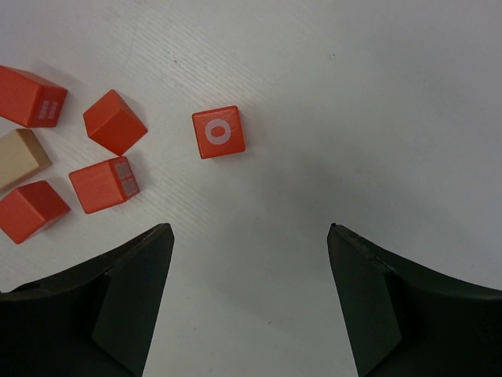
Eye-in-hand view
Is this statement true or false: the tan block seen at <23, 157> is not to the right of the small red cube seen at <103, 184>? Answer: true
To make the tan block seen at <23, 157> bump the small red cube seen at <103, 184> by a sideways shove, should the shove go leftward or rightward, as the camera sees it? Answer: rightward
